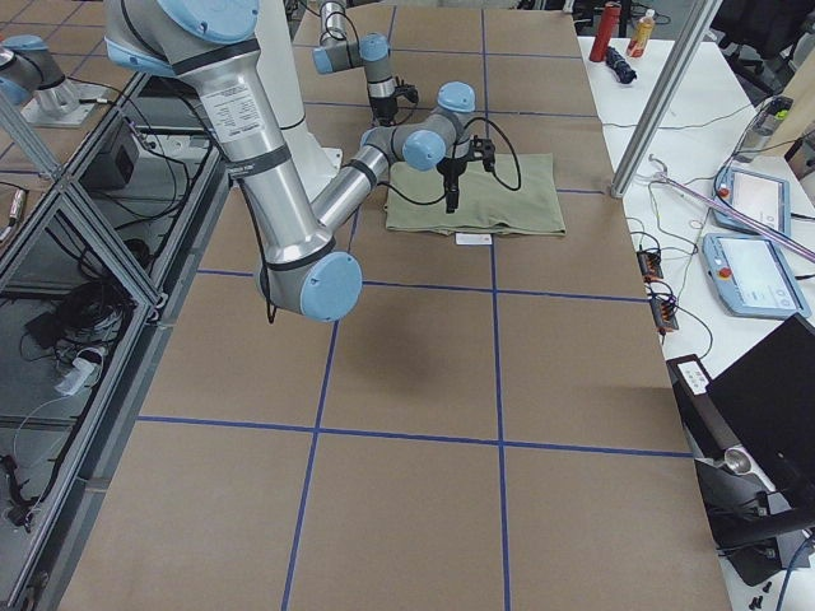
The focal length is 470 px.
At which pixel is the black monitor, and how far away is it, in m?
(755, 418), 0.903 m
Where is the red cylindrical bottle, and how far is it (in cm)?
(605, 31), 197.4 cm
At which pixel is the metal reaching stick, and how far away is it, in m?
(683, 191), 1.605 m
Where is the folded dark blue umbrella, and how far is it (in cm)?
(614, 59), 204.1 cm
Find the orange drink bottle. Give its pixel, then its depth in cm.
(642, 33), 203.8 cm
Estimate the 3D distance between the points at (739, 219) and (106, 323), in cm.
238.5
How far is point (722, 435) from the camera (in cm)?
104.6
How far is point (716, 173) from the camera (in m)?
1.64
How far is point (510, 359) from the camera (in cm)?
112.2
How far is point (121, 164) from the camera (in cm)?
246.1
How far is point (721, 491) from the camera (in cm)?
100.3
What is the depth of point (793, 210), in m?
1.54
